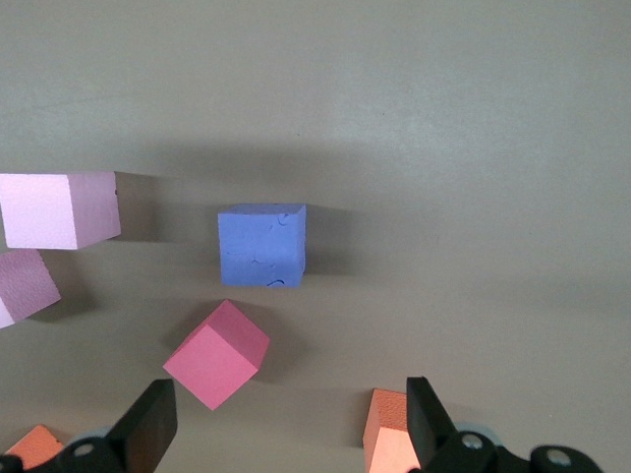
**camera distance: the surface at 484,445 less than the surface at 244,56?
(A) No
(B) Yes**
B

**what depth is the surface at 113,280 at
(A) 0.38 metres
(B) 0.79 metres**
A

**Estimate how far the surface at 10,378 lies from the surface at 113,280 in the physical scene.
(A) 0.09 metres
(B) 0.17 metres
(C) 0.04 metres**
B

**Compare the depth of the surface at 108,140 and the surface at 10,378. Which is farther?
(A) the surface at 10,378
(B) the surface at 108,140**
A

